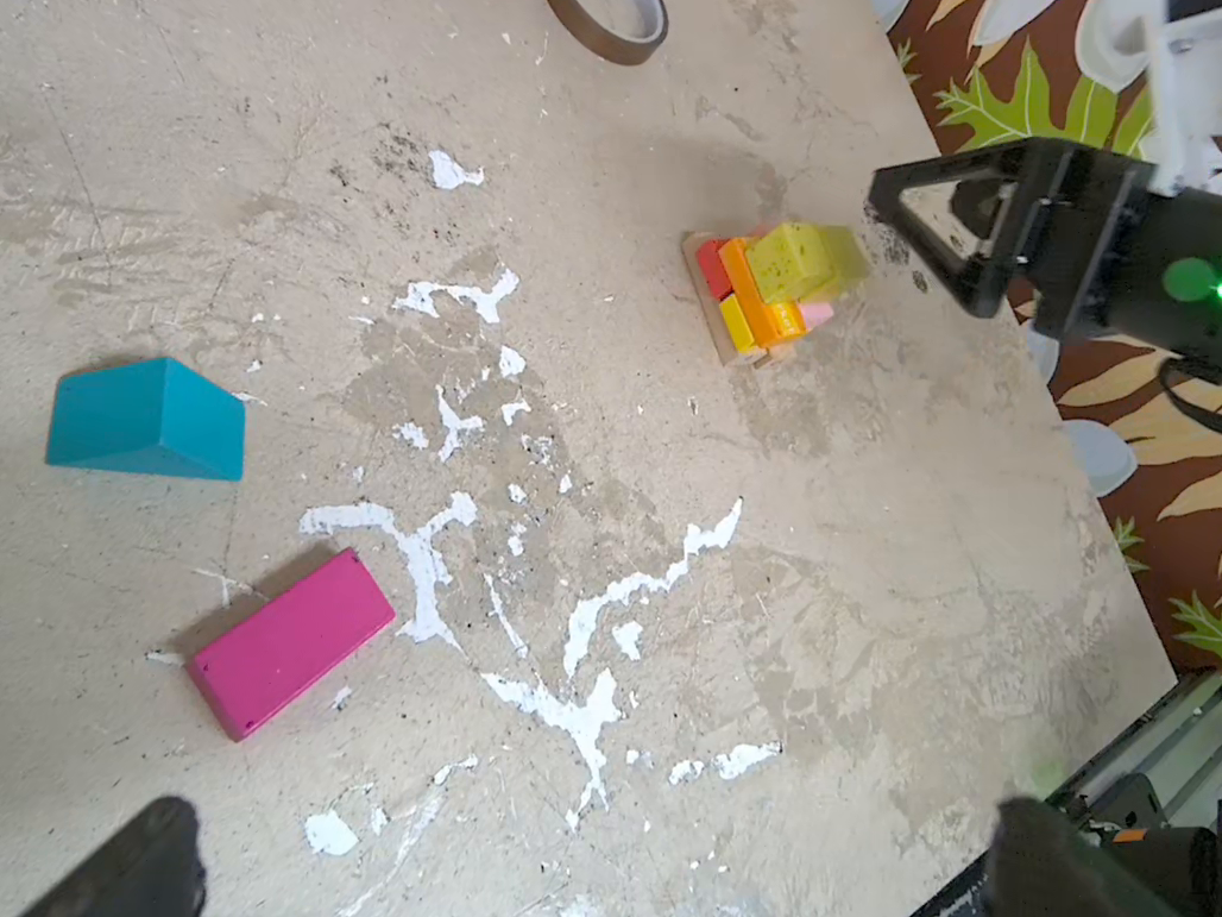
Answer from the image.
Operator: Does the wood block tower miss out on being the less distant of it and the teal roof block @ (149, 422) from the lens?
Robot: yes
Operator: Ranking the objects by how close they appear to the image's bottom edge, closest first, does the wood block tower rank above the magenta block @ (291, 642)?
Robot: no
Operator: If a spotlight sweeping sideways lit the teal roof block @ (149, 422) first and then the wood block tower, which way was it moving, right or left?
Robot: right
Operator: If you crop this photo from the top edge downward, is the wood block tower the last of the two to be cut away, compared with the teal roof block @ (149, 422)?
Robot: no
Operator: If the wood block tower were nudged slightly to the left from the camera's view, would the wood block tower and the magenta block @ (291, 642) end up closer together or further apart?
Robot: closer together
Operator: Does the teal roof block @ (149, 422) fail to be farther from the lens than the wood block tower?
Robot: yes
